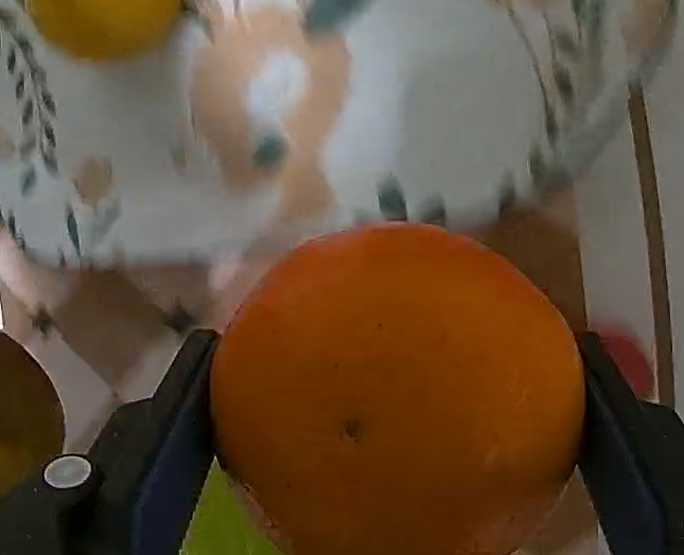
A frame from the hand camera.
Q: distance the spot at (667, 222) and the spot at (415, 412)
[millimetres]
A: roughly 124 millimetres
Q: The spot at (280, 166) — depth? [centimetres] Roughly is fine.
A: 21 centimetres, roughly.
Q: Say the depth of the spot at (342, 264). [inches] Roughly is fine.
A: It's 4 inches away.
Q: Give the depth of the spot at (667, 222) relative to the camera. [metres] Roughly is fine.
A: 0.17 metres from the camera.
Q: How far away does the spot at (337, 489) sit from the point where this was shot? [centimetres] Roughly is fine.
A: Roughly 9 centimetres from the viewpoint.
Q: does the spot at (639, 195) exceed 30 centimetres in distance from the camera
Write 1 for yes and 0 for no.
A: 0
